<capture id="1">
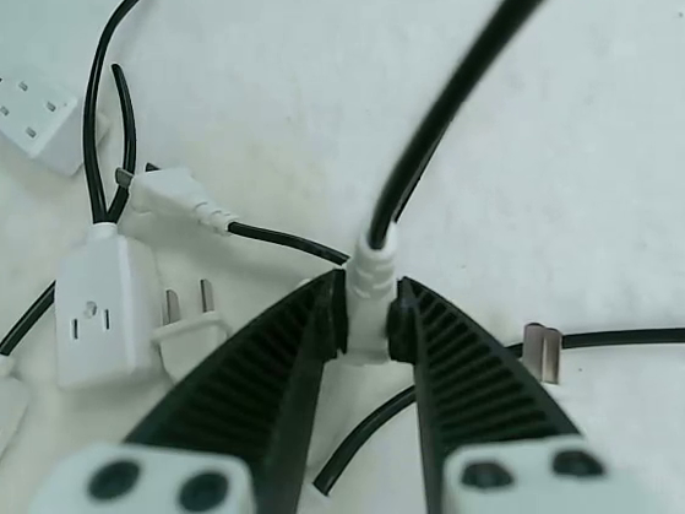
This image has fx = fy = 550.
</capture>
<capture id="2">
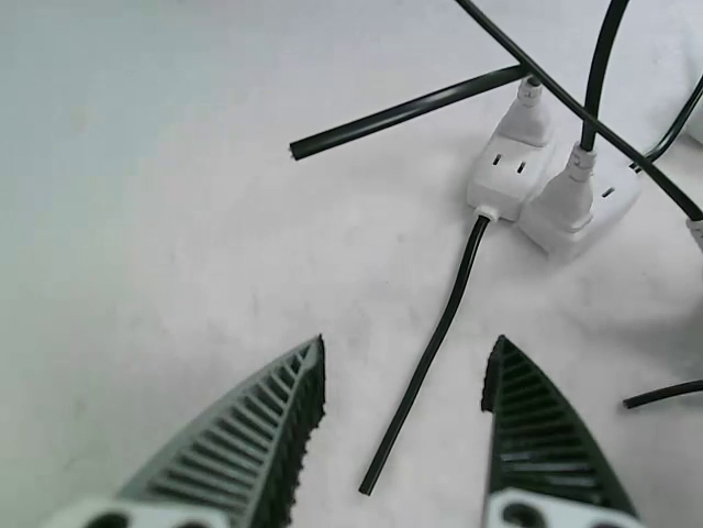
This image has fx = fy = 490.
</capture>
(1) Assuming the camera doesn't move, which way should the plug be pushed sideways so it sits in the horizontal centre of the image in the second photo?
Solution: left
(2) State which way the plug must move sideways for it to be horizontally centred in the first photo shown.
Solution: right
